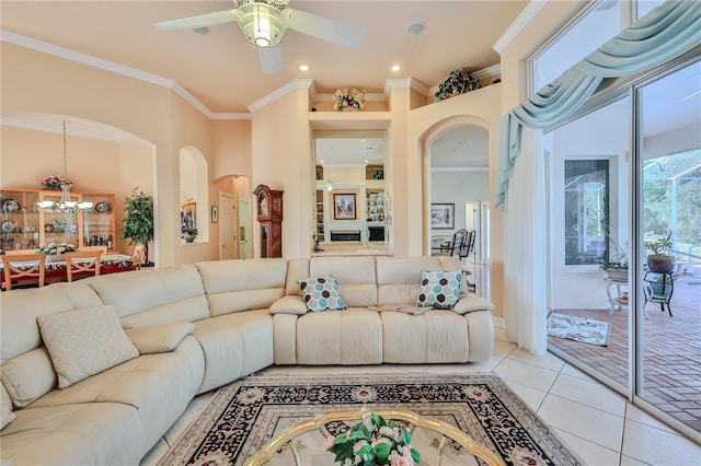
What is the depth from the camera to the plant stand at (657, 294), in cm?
238.2
